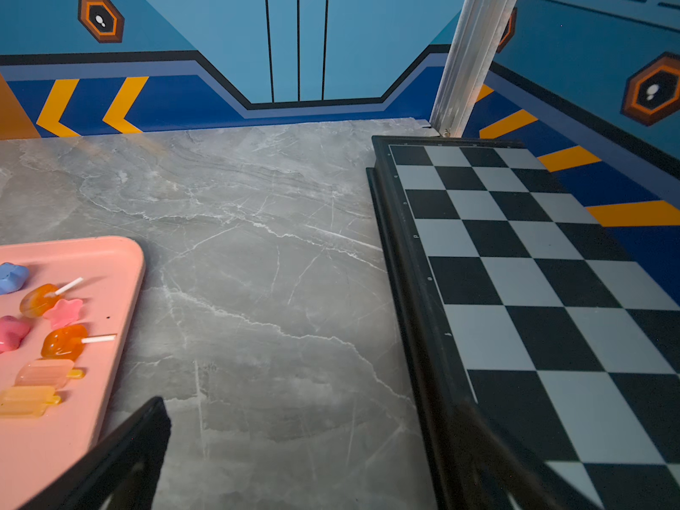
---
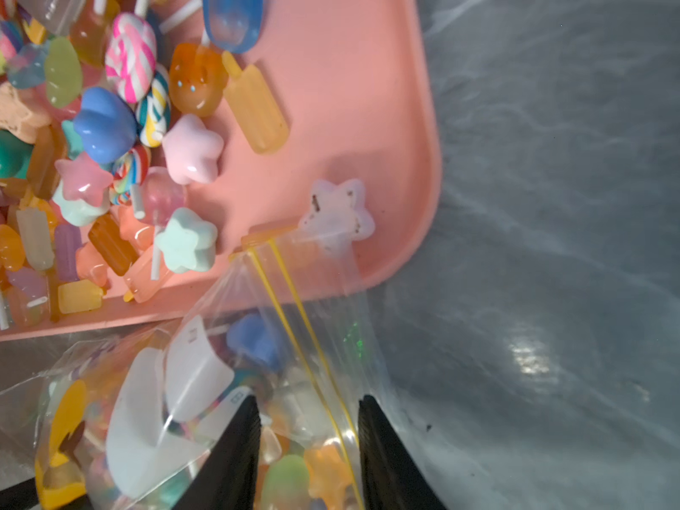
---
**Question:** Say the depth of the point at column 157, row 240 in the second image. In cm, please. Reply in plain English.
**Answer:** Close to 10.3 cm.

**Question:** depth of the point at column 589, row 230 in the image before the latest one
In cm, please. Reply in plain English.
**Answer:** I'd estimate 23.3 cm.

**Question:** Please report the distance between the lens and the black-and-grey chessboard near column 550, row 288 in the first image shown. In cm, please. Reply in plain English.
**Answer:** Its depth is about 19.2 cm.

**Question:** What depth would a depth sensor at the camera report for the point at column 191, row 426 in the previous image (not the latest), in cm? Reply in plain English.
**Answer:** About 15.0 cm from the camera.

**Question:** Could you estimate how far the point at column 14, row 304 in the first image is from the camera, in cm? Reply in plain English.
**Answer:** Approximately 17.5 cm.

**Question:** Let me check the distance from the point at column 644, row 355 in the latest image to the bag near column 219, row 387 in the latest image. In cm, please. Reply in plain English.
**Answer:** 12.2 cm

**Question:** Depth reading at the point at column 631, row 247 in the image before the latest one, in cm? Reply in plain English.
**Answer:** Looks like 27.0 cm.

